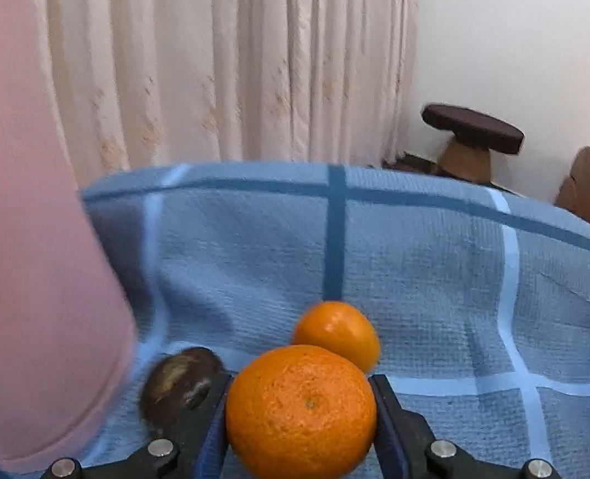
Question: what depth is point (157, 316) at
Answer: I'd estimate 17.9 centimeters.

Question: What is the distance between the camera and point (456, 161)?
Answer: About 177.8 centimeters.

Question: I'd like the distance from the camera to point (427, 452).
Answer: Looks like 6.7 centimeters.

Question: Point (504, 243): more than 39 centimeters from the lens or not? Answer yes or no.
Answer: no

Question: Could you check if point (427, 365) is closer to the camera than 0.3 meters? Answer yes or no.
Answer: yes

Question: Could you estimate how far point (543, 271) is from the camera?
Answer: It's roughly 16.4 centimeters from the lens.

